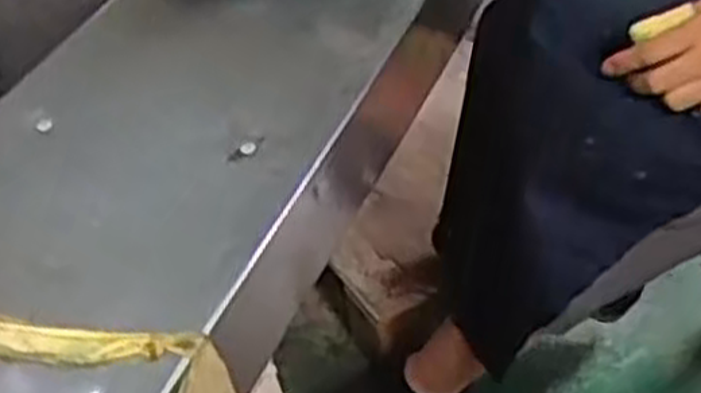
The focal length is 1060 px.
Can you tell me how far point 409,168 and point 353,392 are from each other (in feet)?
1.33

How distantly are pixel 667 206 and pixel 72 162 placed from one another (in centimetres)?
51.8

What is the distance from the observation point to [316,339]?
1.47 meters

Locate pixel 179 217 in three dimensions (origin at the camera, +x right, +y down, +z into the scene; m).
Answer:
(-0.086, 0.011, 0.548)

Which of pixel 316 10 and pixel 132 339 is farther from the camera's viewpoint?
pixel 316 10

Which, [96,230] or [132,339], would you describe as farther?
[96,230]

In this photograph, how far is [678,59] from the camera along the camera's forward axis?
2.814ft

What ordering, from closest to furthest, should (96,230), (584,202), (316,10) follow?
(96,230) → (316,10) → (584,202)

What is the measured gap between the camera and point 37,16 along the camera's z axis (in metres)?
0.86

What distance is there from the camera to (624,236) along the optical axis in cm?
91.7

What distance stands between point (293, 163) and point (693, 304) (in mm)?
1006

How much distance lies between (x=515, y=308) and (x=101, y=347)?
61.6 centimetres

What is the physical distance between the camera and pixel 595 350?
136.7cm

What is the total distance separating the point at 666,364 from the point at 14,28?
0.88 m

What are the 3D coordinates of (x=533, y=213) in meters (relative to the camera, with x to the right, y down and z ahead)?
(0.169, 0.015, 0.969)

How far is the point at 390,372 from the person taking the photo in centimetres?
132.5

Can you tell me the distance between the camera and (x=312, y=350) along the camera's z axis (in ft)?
4.71

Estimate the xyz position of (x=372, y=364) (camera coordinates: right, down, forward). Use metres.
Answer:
(0.029, 0.217, 1.357)

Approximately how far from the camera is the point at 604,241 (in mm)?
922

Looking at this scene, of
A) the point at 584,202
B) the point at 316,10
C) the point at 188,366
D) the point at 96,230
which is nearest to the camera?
the point at 188,366

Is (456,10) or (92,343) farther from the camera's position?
(456,10)

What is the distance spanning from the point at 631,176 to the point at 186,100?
425 millimetres

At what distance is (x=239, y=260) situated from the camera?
0.50 metres
